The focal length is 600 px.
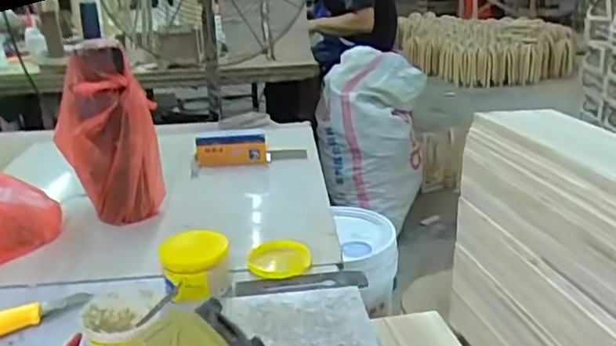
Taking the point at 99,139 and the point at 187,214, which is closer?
the point at 99,139

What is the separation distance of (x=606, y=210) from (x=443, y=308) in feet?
2.897

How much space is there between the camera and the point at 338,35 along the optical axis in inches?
106.07

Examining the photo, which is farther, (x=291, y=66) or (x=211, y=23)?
(x=291, y=66)

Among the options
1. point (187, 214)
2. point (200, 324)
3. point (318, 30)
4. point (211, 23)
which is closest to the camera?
point (200, 324)

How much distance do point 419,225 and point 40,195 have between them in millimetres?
1623

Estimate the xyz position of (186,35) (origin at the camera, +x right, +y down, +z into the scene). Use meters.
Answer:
(-0.372, -0.419, 1.840)

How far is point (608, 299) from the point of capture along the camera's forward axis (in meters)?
0.474

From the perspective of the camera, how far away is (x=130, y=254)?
0.877 meters

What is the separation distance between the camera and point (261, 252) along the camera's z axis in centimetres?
77.4

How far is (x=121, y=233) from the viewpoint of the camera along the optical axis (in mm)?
883

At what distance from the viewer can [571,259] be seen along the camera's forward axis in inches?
20.13

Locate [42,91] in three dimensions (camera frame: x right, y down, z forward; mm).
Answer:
(-877, -268, 1995)

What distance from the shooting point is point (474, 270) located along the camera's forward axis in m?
0.684

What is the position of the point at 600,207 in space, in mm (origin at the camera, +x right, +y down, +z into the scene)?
(234, 27, 482)

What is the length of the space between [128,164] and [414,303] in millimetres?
751

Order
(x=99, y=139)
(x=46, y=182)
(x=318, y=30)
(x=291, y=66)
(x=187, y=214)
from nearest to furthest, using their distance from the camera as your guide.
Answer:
(x=99, y=139) < (x=187, y=214) < (x=46, y=182) < (x=291, y=66) < (x=318, y=30)

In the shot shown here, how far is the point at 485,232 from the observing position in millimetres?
648

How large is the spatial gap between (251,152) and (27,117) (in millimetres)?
1894

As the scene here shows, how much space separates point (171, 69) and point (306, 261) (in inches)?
54.33

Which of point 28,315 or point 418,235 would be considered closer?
point 28,315

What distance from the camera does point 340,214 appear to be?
161.2 cm

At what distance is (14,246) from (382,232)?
0.875 metres
